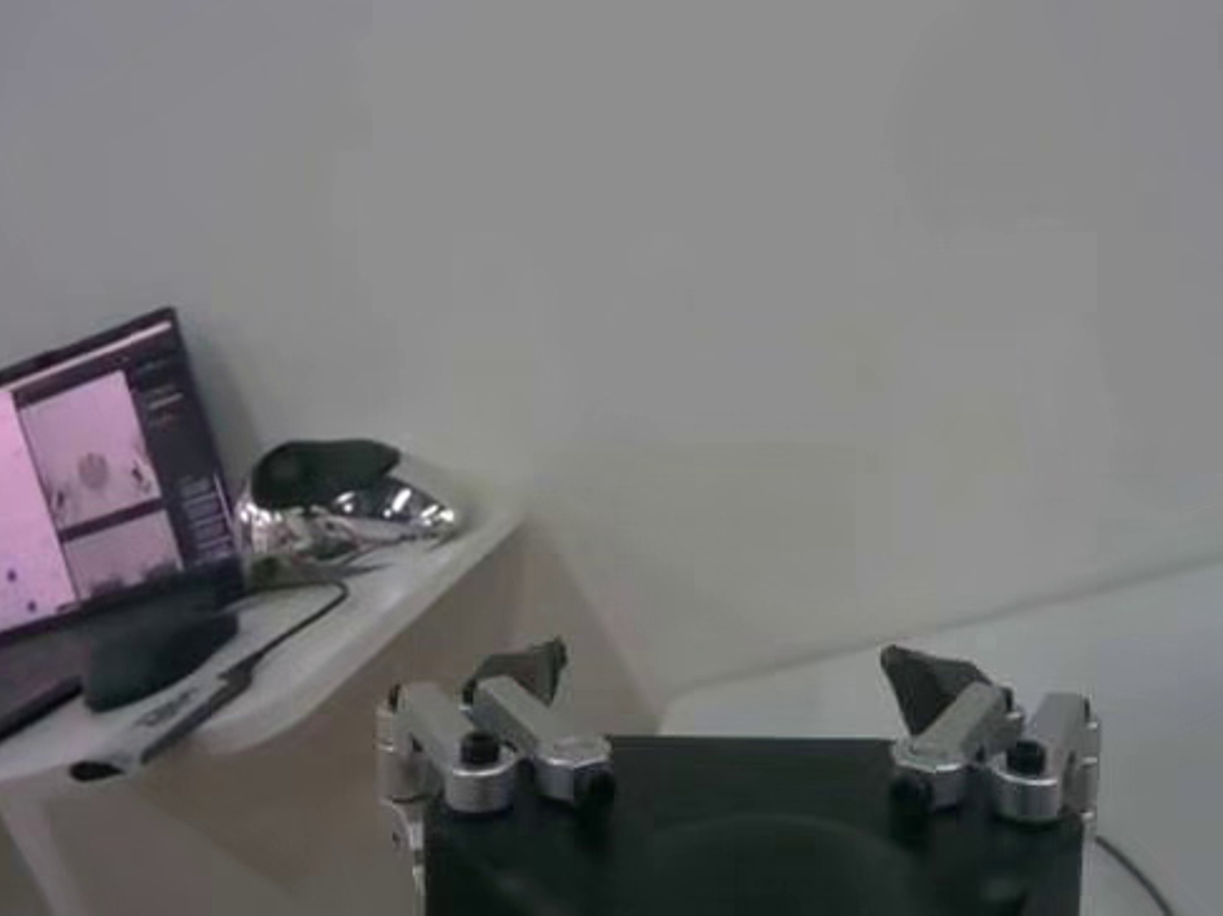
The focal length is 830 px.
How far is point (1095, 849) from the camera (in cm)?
41.3
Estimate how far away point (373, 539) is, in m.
0.67
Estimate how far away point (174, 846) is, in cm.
87.8
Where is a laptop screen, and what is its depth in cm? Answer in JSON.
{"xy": [64, 481], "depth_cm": 77.2}
